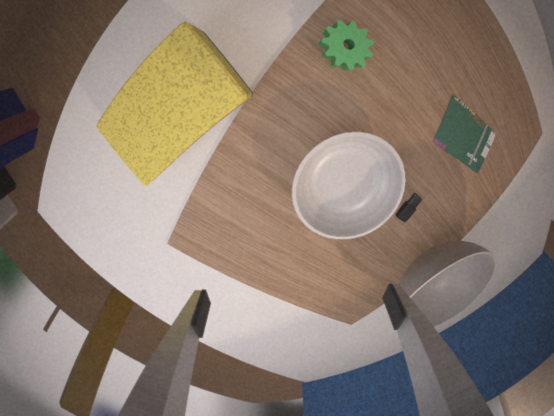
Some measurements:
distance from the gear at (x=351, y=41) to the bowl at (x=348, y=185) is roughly 12 cm
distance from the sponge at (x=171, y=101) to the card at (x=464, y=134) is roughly 26 cm
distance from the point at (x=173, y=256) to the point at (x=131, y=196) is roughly 9 cm
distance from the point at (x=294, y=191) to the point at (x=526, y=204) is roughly 40 cm
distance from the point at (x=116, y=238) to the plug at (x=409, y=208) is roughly 35 cm
